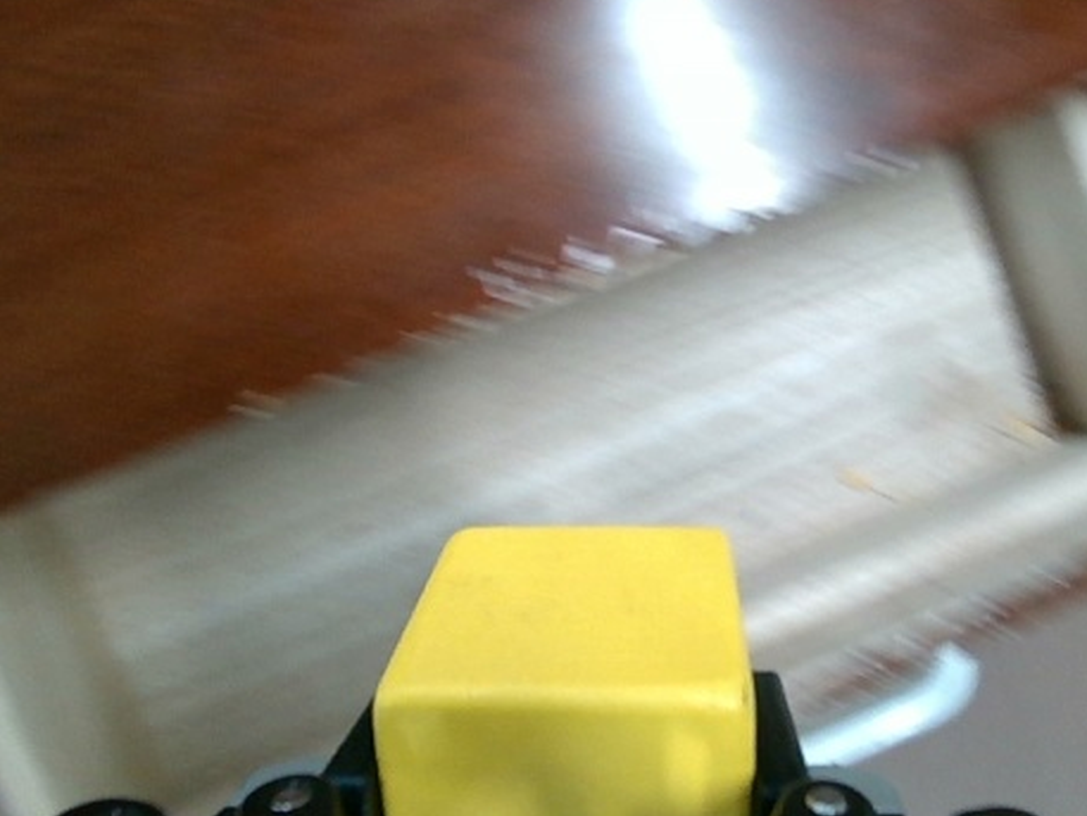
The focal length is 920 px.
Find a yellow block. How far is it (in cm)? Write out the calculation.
Location: (567, 710)
Edge pixels: (377, 741), (752, 741)
Span in pixels = 752 − 377 = 375 px
Real span ≈ 4.9 cm
Depth = focal length × real span / span in pixels = 920 × 4.9 / 375 = 12.0 cm
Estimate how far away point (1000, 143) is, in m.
0.282
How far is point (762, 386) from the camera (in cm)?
30.6
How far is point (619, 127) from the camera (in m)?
0.201
